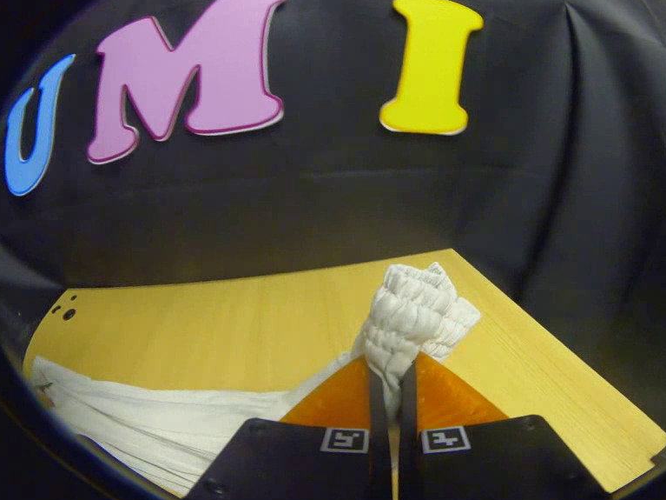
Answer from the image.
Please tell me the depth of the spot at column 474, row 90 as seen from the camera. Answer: The spot at column 474, row 90 sits about 40 centimetres away.
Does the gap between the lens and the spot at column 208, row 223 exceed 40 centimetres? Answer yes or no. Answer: Yes
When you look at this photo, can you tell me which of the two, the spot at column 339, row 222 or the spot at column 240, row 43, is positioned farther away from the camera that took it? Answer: Farther: the spot at column 339, row 222
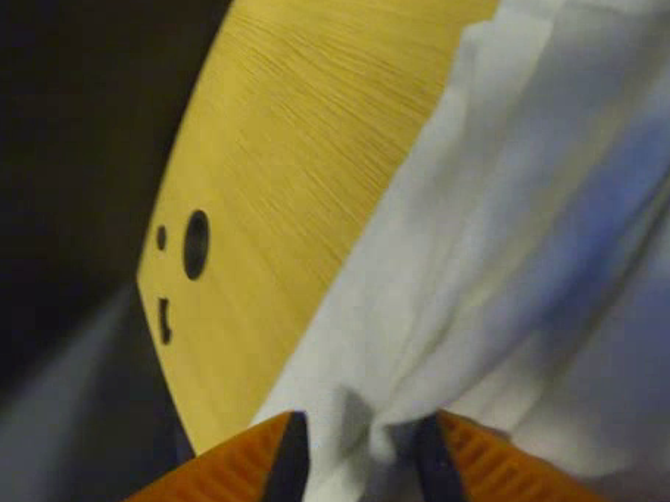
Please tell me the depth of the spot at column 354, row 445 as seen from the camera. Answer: The spot at column 354, row 445 sits about 17 centimetres away.
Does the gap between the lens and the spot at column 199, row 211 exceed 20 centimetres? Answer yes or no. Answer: Yes
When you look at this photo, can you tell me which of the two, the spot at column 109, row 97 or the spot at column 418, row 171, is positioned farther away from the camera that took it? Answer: Farther: the spot at column 109, row 97
